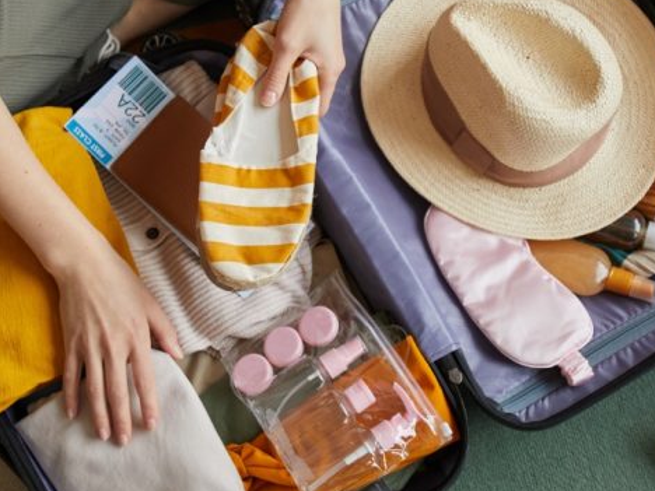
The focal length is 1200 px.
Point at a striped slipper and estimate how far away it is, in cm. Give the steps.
Location: (258, 169)
Endpoints: (244, 287), (272, 21)
Size in pixels = sqrt((272 - 244)**2 + (287 - 21)**2) = 267 px
Real size ~ 23.4 cm
Depth = focal length * real size / size in pixels = 1200 * 23.4 / 267 = 105.2 cm
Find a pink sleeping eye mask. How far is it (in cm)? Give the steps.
Location: (511, 297)
Endpoints: (427, 214), (591, 374)
Size in pixels = sqrt((591 - 427)**2 + (374 - 214)**2) = 229 px
Real size ~ 22.8 cm
Depth = focal length * real size / size in pixels = 1200 * 22.8 / 229 = 119.5 cm
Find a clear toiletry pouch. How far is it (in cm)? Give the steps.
Location: (335, 395)
Endpoints: (276, 325), (393, 470)
Size in pixels = sqrt((393 - 276)**2 + (470 - 325)**2) = 186 px
Real size ~ 17.6 cm
Depth = focal length * real size / size in pixels = 1200 * 17.6 / 186 = 113.5 cm
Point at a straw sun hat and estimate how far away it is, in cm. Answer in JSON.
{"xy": [521, 95], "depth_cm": 112.6}
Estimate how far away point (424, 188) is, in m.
1.216
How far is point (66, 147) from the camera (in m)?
1.165
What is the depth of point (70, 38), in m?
1.230
